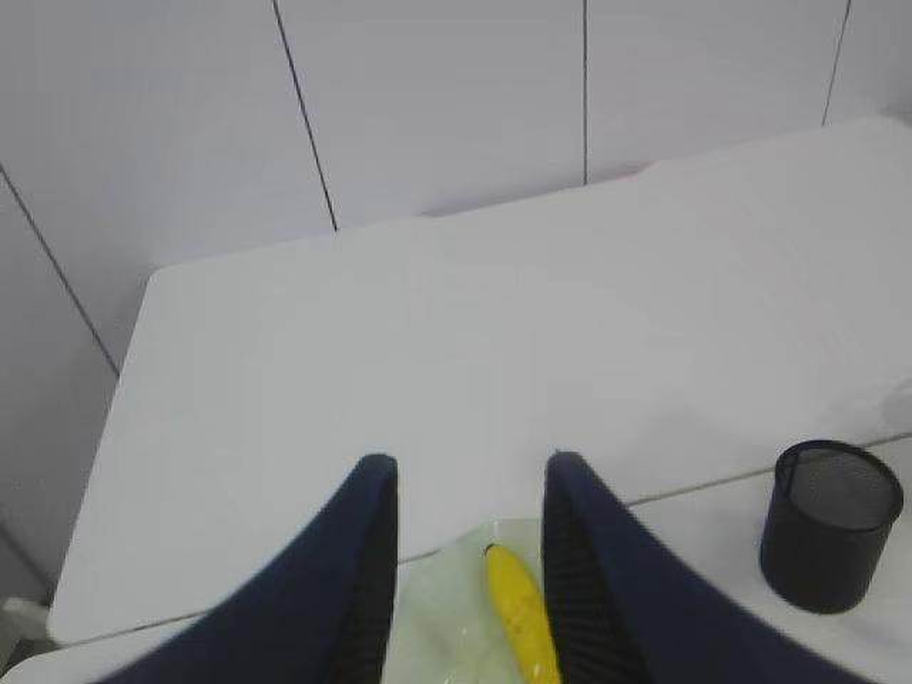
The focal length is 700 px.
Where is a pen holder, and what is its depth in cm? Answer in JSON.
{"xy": [832, 526], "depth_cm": 47.3}
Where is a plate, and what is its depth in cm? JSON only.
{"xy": [458, 607], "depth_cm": 54.4}
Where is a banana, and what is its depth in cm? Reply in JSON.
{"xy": [520, 613], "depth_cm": 51.6}
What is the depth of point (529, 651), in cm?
50.1
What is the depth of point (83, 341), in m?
1.112
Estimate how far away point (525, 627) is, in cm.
51.0
